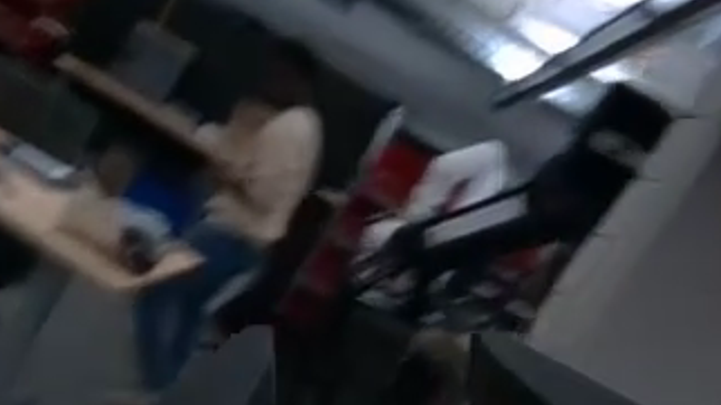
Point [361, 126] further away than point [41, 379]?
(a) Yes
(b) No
a
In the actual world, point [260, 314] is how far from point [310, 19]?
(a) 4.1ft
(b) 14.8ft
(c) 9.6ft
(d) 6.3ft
d
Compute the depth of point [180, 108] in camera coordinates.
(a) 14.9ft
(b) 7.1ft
a
